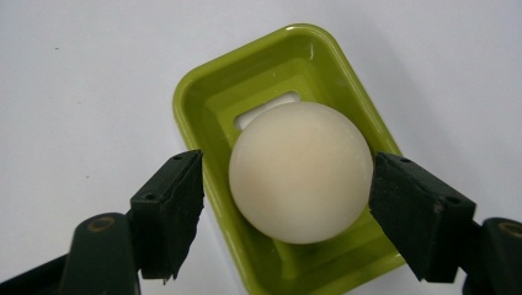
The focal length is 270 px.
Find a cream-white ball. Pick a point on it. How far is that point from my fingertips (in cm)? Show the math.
Where the fingertips would meet: at (281, 167), depth ~ 11.2 cm
Cream-white ball: at (302, 170), depth ~ 11.4 cm
Ahead = object depth - fingertip depth = 11.4 - 11.2 = 0.2 cm
Right of the fingertips ~ 0.9 cm
Down from the fingertips ~ 0.1 cm
Distance = sqrt(ahead**2 + right**2 + down**2) = sqrt(0.2**2 + 0.9**2 + 0.1**2) = 0.9 cm
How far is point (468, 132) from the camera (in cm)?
15.5
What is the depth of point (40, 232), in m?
0.165
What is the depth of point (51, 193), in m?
0.169
